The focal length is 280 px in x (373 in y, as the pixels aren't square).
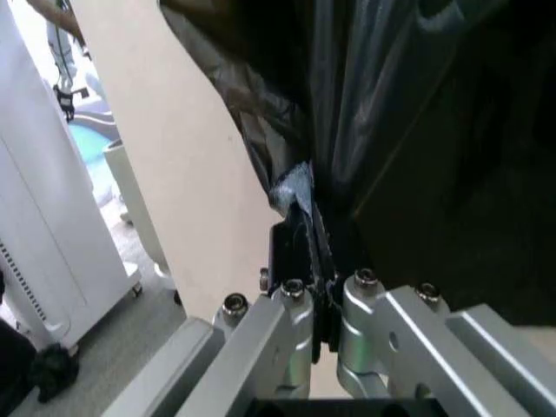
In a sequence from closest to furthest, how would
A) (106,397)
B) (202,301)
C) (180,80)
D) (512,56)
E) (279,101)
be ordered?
(279,101) < (512,56) < (180,80) < (202,301) < (106,397)

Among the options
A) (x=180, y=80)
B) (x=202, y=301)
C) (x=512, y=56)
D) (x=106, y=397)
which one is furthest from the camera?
(x=106, y=397)

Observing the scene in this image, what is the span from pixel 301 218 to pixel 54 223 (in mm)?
1127

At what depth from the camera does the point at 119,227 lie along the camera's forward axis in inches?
78.88

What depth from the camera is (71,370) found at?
0.94 m

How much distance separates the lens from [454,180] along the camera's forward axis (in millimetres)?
218

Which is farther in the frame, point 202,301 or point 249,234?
point 202,301

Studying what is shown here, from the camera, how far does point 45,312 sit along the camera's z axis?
0.94 m

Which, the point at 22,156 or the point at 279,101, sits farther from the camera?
the point at 22,156

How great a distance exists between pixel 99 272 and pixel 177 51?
94.5 centimetres

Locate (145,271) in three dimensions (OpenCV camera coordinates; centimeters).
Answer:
(-64.9, 22.7, 141.5)

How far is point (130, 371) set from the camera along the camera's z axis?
911 mm

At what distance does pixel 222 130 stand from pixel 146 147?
19.4cm

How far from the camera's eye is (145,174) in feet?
1.81

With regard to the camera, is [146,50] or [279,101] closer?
[279,101]

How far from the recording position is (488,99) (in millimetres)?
206

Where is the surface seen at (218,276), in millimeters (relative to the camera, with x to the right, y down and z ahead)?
(-110, 96, 555)

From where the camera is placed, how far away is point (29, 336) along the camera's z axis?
1.00 m

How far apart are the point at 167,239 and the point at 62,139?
2.231 feet

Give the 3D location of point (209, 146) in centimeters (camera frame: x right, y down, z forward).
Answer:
(-10.0, -7.5, 43.8)

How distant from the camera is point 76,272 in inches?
40.02

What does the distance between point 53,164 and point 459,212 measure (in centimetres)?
116.5

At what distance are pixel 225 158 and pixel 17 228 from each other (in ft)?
2.80
